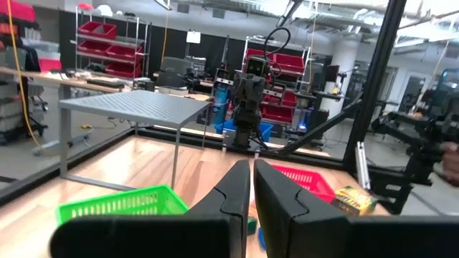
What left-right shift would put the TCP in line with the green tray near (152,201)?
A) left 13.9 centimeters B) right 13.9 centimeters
A) left 13.9 centimeters
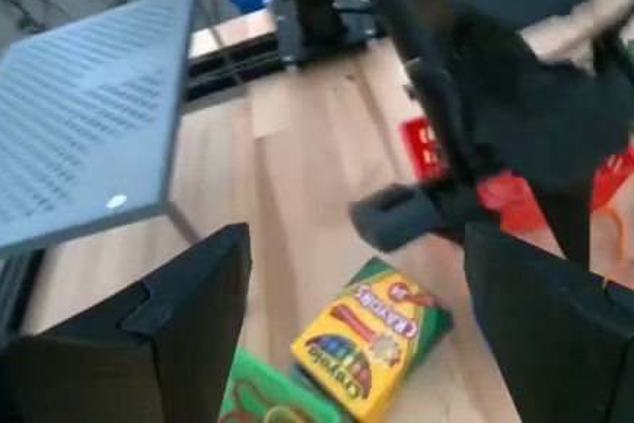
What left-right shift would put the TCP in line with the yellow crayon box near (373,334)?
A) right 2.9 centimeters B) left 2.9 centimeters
A) right 2.9 centimeters
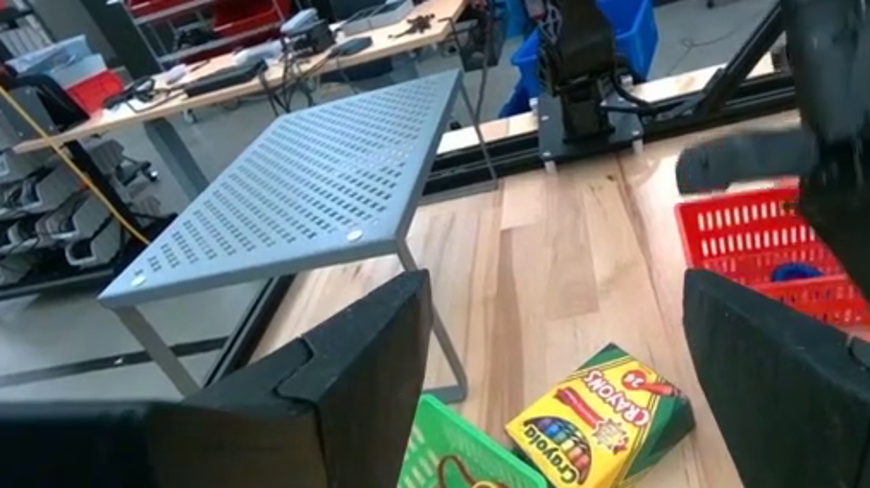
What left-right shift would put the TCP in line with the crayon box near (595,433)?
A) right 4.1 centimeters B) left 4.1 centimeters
A) right 4.1 centimeters
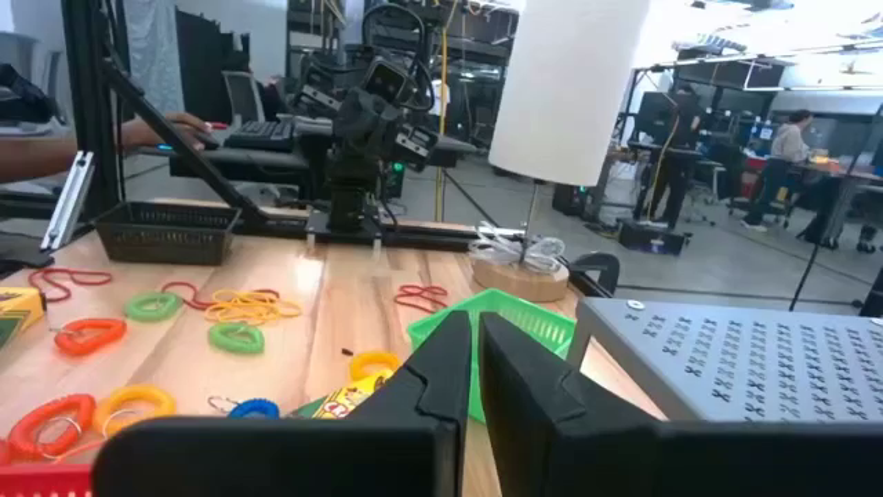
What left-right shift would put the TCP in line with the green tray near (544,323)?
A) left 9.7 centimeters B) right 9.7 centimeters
B) right 9.7 centimeters
